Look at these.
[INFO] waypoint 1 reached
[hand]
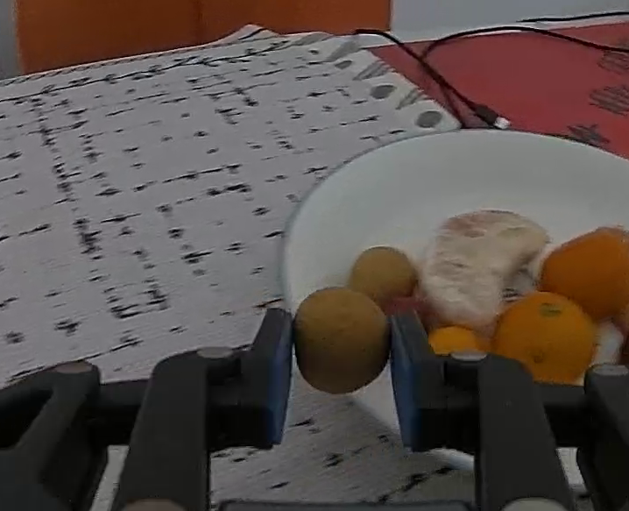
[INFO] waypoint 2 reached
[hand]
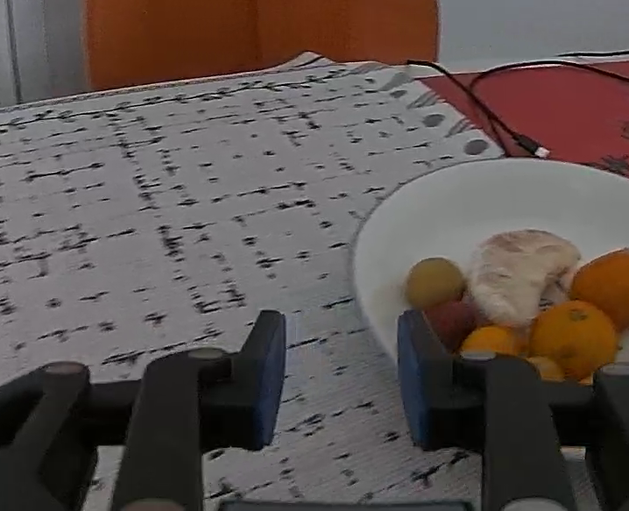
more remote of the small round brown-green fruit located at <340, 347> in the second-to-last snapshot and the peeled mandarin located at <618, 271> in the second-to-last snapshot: The peeled mandarin.
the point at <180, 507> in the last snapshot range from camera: 66mm.
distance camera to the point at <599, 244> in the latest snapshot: 336mm.
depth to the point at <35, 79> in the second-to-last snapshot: 433mm.
